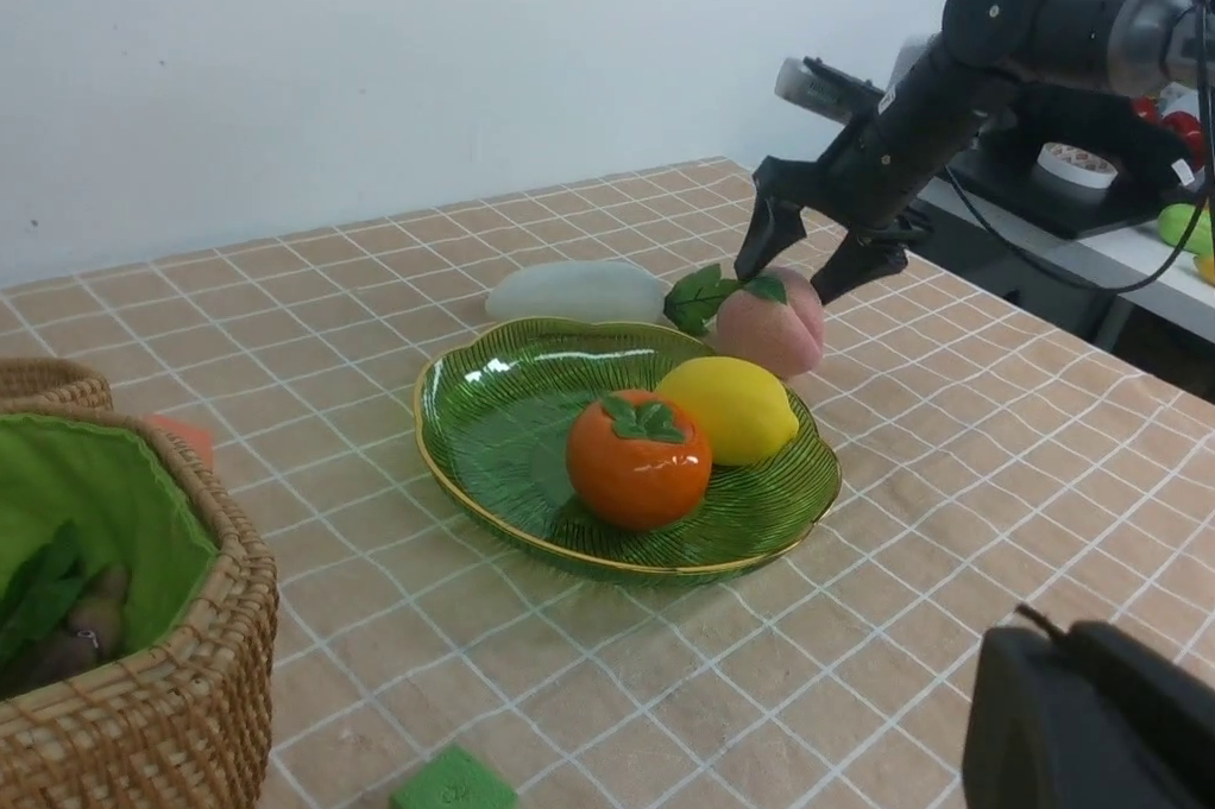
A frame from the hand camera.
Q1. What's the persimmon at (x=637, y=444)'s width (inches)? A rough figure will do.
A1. 3 in

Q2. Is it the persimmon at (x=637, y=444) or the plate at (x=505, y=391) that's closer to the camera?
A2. The persimmon

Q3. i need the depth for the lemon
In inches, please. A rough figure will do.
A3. 25 in

